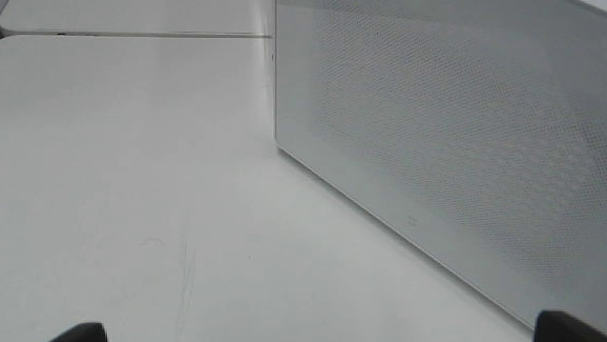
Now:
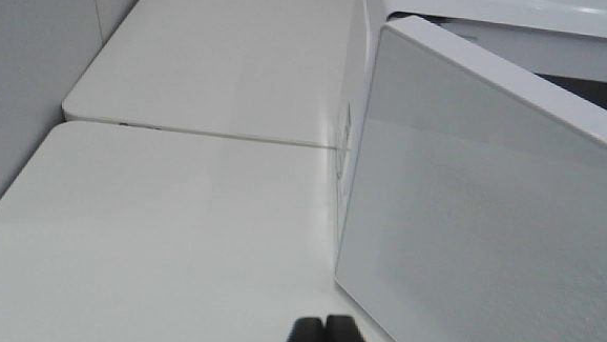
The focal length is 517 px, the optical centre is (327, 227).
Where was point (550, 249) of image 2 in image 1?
[429, 60]
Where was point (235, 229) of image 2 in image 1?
[182, 115]
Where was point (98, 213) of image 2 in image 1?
[50, 113]
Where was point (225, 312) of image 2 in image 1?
[181, 181]
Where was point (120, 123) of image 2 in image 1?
[58, 33]
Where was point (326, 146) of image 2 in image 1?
[261, 36]
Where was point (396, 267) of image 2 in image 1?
[322, 117]
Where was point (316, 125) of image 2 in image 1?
[249, 17]
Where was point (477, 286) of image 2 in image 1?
[383, 113]
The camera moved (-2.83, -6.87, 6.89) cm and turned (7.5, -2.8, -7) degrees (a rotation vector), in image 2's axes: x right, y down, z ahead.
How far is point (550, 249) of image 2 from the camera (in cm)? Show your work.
Same point in image 1: (429, 60)
Lens distortion: small
With the camera's turn undone = (429, 60) rotated by (-7.5, 2.8, 7) degrees = (467, 145)
Shift in y = 145 − 249 = -104 px
Pixels from centre = 145 − 227 = -82 px
Depth = (focal length × move down − pixels from centre × move ahead) ÷ shift = (517 × (-6.87) − (-82) × 6.89) ÷ (-104) = (-3551.79 − (-564.98)) ÷ (-104) = -2986.81 ÷ (-104) = 28.7 cm
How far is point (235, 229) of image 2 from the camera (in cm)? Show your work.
Same point in image 1: (182, 115)
Lens distortion: small
With the camera's turn undone = (182, 115) rotated by (-7.5, 2.8, 7) degrees = (222, 170)
Shift in y = 170 − 229 = -59 px
Pixels from centre = 170 − 227 = -57 px
Depth = (focal length × move down − pixels from centre × move ahead) ÷ shift = (517 × (-6.87) − (-57) × 6.89) ÷ (-59) = (-3551.79 − (-392.73)) ÷ (-59) = -3159.06 ÷ (-59) = 53.5 cm
